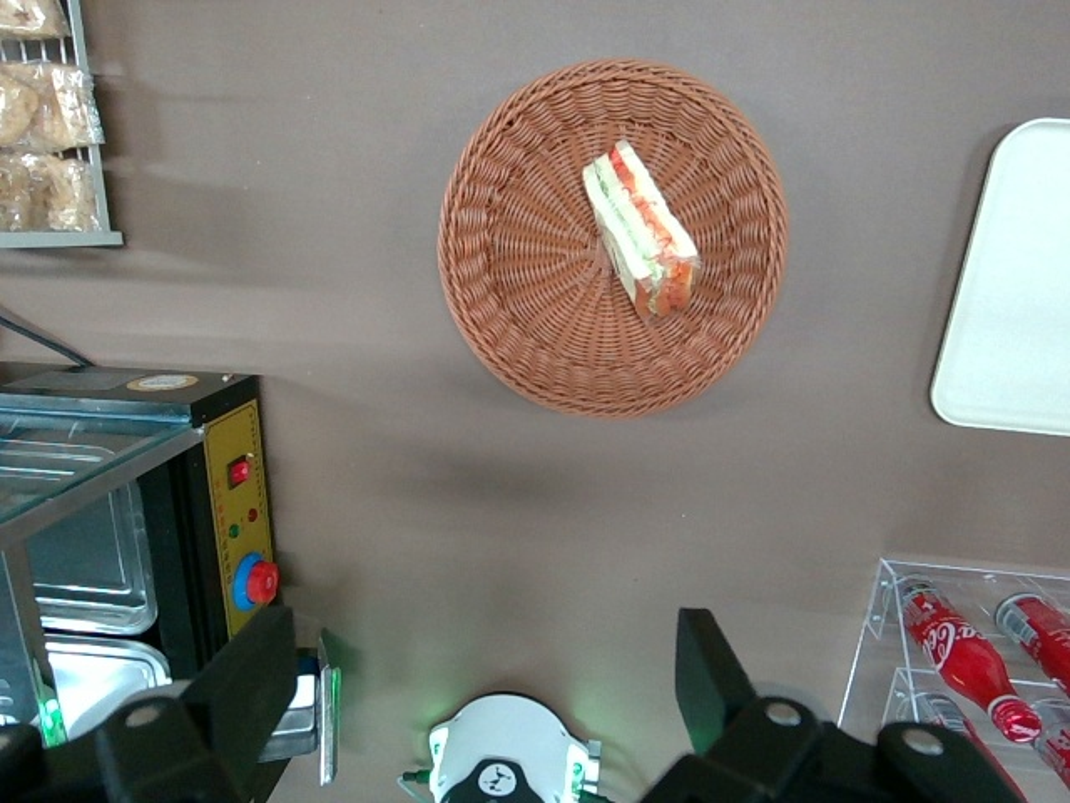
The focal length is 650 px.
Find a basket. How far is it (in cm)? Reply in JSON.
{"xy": [520, 266], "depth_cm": 60.2}
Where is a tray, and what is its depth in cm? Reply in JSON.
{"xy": [1010, 285], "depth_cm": 57.3}
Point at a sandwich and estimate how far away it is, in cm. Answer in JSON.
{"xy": [642, 231], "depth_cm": 48.8}
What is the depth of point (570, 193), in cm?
57.9
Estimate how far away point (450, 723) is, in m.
0.744
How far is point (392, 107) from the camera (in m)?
0.586
